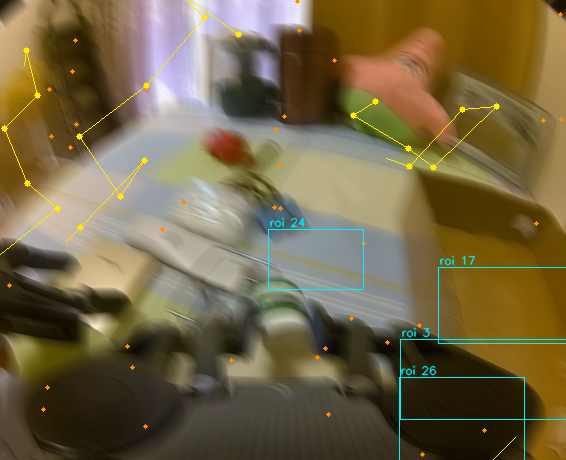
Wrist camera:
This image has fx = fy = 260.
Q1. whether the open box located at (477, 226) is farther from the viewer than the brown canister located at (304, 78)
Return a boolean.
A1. False

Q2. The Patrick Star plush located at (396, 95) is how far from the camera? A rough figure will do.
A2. Approx. 341 millimetres

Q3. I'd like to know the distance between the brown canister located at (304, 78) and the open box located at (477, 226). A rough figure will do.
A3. Approx. 358 millimetres

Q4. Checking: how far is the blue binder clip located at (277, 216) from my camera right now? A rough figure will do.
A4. Approx. 253 millimetres

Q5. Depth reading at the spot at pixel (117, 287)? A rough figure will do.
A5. Approx. 195 millimetres

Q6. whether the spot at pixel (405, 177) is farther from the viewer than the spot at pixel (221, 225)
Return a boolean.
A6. True

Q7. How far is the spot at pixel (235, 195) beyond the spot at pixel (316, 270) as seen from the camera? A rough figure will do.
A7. Approx. 36 millimetres

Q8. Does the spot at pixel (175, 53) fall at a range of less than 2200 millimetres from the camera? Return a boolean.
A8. True

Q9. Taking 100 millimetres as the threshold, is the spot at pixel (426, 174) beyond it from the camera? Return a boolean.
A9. True

